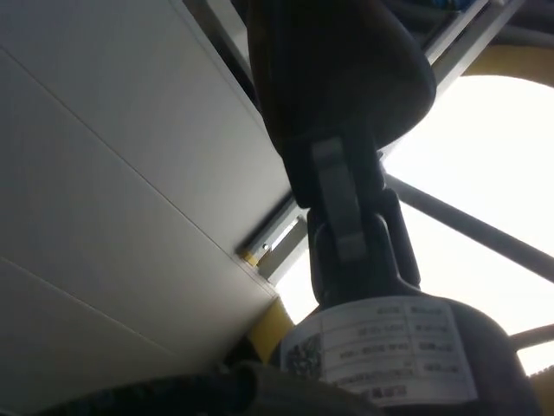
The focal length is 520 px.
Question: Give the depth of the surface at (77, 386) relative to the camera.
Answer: 185 cm.

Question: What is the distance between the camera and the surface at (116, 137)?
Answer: 154 cm.

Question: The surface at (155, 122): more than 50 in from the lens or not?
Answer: Yes.

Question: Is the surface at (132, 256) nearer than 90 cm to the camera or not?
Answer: No.

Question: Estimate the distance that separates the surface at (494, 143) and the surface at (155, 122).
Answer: 146 cm.

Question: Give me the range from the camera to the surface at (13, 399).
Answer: 170 cm.

